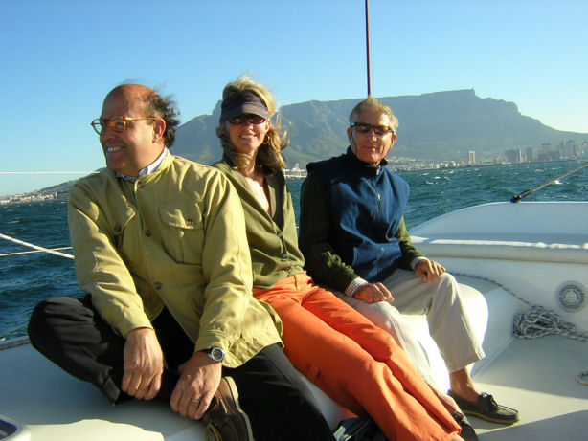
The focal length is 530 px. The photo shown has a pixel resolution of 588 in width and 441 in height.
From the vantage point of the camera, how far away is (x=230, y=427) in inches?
54.8

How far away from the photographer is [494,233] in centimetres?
368

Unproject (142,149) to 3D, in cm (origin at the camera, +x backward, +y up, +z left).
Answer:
(-168, 23, 49)

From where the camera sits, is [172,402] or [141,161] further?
[141,161]

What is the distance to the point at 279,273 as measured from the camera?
2029 mm

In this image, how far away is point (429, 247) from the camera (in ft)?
11.5

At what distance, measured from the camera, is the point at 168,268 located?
1600mm

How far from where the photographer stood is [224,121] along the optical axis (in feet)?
7.04

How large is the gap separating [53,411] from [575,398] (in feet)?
6.89

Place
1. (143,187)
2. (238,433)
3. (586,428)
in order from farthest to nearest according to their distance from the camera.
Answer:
(586,428) → (143,187) → (238,433)

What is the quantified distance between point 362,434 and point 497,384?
1250 mm

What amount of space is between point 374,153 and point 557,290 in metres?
1.52

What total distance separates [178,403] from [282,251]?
799mm

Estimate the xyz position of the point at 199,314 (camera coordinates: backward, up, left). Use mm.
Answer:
(-1613, -287, 289)

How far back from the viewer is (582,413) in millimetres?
2154

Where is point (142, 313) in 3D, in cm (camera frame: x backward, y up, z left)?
(-149, -26, 43)

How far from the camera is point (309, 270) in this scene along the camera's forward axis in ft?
7.63

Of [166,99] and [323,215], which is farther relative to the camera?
[323,215]

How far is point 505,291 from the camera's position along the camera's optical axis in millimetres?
3117

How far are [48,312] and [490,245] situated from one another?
104 inches

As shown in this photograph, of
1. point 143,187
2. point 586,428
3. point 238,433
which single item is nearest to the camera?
point 238,433

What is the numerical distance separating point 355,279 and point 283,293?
1.14ft

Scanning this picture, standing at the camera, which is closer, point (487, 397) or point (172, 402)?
point (172, 402)
